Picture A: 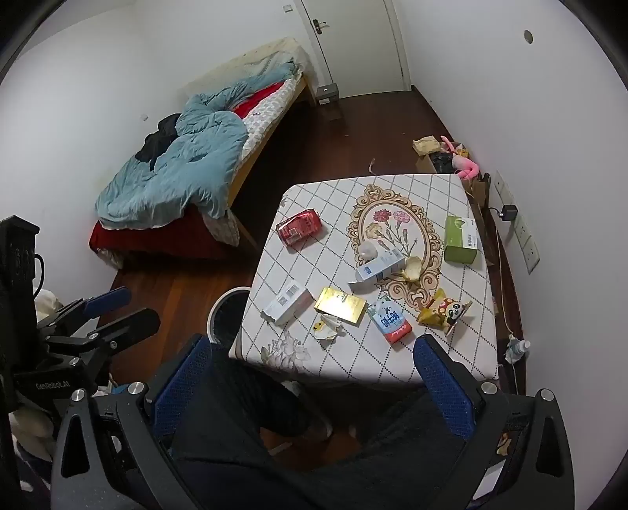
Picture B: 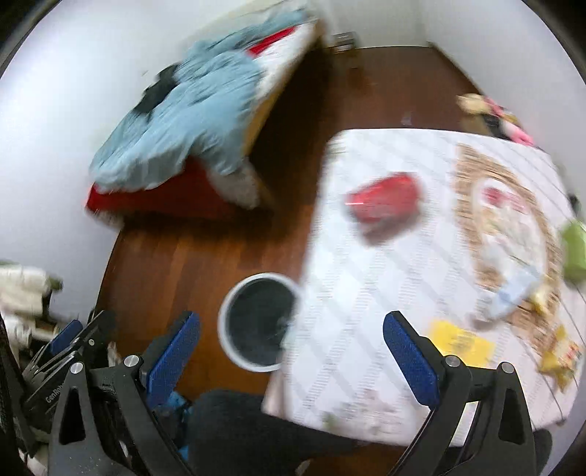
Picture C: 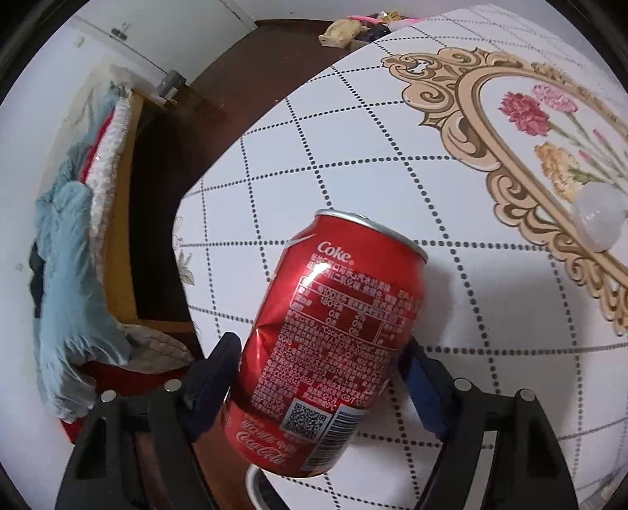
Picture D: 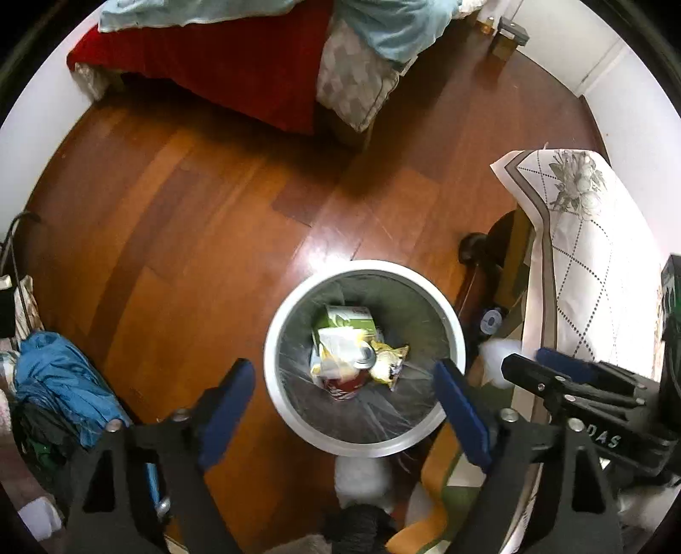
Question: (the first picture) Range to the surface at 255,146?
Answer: roughly 115.3 cm

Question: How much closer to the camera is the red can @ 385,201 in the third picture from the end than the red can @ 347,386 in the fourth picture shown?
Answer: 11.1 cm

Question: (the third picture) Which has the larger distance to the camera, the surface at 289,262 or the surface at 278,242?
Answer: the surface at 278,242

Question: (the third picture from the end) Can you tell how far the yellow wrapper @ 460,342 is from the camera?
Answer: roughly 21.2 cm

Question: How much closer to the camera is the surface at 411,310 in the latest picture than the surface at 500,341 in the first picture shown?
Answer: 27.1 cm

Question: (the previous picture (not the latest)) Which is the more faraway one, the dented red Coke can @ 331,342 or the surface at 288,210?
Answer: the surface at 288,210

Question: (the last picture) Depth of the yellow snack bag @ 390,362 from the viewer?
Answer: roughly 44.2 cm

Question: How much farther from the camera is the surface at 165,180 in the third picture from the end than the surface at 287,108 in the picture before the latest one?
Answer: 56.8 cm

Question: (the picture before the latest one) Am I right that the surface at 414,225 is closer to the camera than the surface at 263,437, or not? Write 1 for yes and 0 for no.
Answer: 0

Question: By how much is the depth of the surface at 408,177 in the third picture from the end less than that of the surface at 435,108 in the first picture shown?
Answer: 116.1 cm

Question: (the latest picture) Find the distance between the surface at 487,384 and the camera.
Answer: roughly 29.7 cm

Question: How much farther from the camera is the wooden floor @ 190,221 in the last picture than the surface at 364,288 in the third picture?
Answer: 51.3 cm

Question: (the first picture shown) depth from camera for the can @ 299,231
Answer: roughly 60.6 cm

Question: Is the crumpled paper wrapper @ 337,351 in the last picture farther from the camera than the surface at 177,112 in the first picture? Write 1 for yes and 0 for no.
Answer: 0

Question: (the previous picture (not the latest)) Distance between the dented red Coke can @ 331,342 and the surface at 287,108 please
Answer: roughly 21.4 cm

